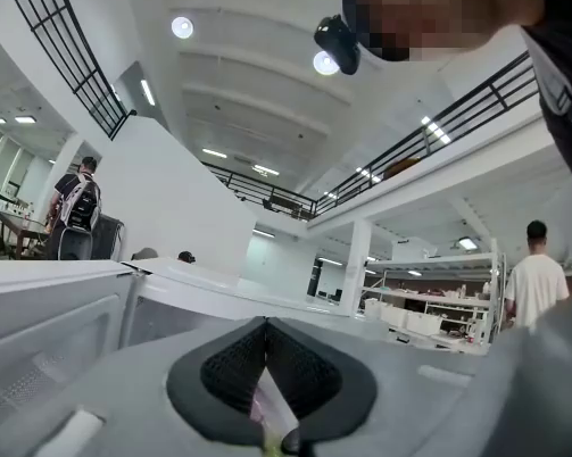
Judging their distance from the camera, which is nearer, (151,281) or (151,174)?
(151,281)

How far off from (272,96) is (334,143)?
96.46 inches

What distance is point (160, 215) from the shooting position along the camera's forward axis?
8.997 ft

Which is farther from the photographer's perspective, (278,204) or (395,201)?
(278,204)

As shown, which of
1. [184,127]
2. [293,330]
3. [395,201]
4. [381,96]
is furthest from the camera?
[184,127]

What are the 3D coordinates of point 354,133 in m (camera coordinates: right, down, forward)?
(2.052, -2.814, 4.649)

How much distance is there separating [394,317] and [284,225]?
3.81 m

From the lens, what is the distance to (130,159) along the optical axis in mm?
2621

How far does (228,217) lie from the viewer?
3232 millimetres

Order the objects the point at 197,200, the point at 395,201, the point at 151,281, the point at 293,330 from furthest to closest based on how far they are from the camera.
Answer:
the point at 197,200
the point at 395,201
the point at 151,281
the point at 293,330

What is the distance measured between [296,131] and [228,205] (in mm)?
3761

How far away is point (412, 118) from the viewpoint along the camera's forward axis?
380.5cm

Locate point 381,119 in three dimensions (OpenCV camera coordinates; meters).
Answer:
(2.548, -2.855, 3.876)

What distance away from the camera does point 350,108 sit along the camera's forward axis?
4358 mm

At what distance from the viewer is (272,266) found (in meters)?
5.46

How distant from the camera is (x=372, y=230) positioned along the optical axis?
3675 millimetres

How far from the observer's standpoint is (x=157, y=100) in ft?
11.63

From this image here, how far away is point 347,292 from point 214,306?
121.12 inches

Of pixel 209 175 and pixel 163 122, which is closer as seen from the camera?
pixel 209 175

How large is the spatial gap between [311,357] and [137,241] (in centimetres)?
365.2

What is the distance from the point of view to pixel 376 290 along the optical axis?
2.37 metres

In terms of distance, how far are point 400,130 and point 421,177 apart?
3431 millimetres

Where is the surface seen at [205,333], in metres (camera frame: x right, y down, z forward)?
(-0.043, 0.057, 0.077)
